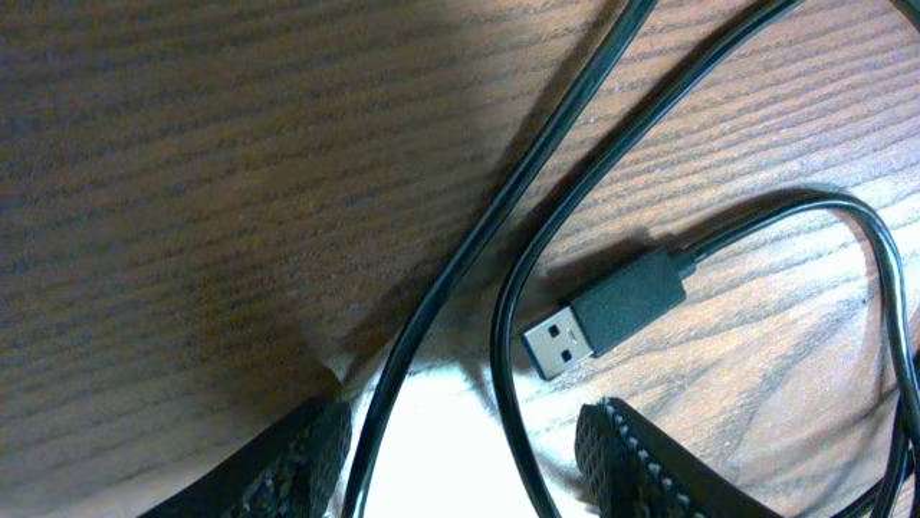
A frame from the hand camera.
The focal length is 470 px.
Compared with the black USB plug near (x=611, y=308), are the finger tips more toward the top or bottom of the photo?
Bottom.
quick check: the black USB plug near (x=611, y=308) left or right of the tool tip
Right.
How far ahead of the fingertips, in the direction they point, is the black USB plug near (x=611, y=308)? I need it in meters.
0.019 m.
